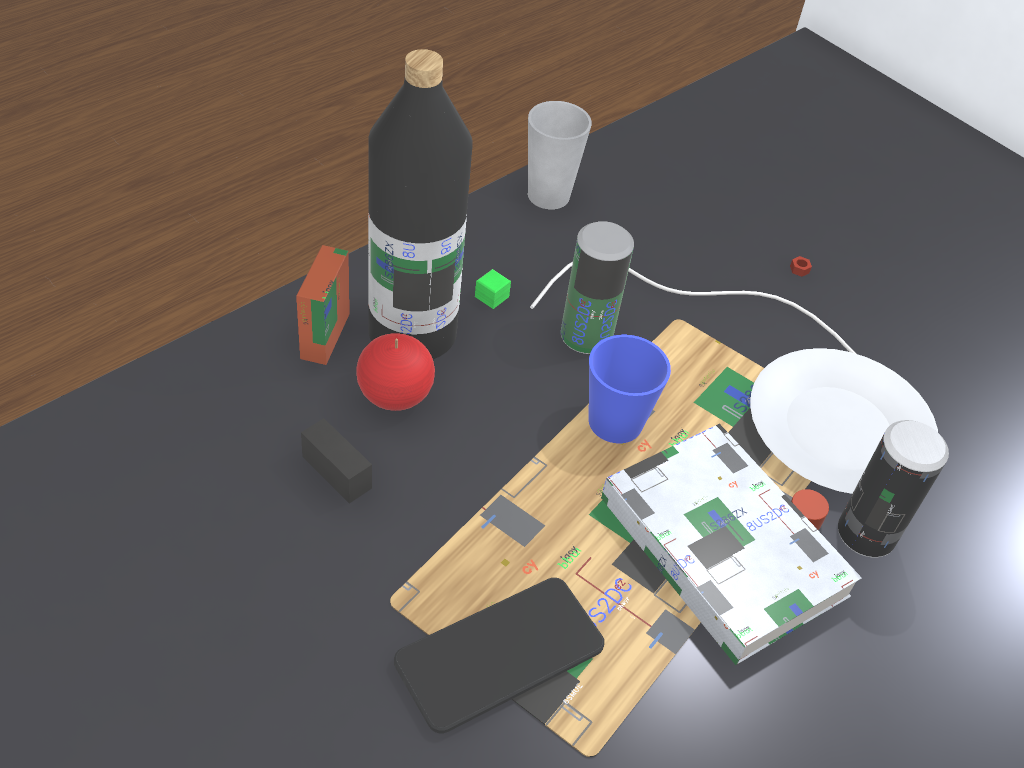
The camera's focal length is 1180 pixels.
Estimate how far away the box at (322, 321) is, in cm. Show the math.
Real size ≈ 11.2 cm
Opposite edges: (322, 245), (322, 363)
Apparent size = 363 - 245 = 118 px
Distance = focal length × real size / apparent size = 1180 × 11.2 / 118 = 112.0 cm
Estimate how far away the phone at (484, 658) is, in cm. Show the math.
Real size ≈ 15.8 cm
Opposite edges: (412, 696), (583, 608)
Apparent size = √((583 - 412)² + (696 - 608)²) = 192 px
Distance = focal length × real size / apparent size = 1180 × 15.8 / 192 = 97.1 cm
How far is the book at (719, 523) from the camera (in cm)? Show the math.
Real size ≈ 19.2 cm
Opposite edges: (661, 451), (801, 625)
Apparent size = √((801 - 661)² + (625 - 451)²) = 223 px
Distance = focal length × real size / apparent size = 1180 × 19.2 / 223 = 101.6 cm
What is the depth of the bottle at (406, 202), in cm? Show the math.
Real size ≈ 8.4 cm
Opposite edges: (369, 199), (466, 207)
Apparent size = √((466 - 369)² + (207 - 199)²) = 97 px
Distance = focal length × real size / apparent size = 1180 × 8.4 / 97 = 102.2 cm
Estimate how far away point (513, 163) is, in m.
2.322
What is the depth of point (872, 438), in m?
1.124
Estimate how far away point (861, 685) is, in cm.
95.4
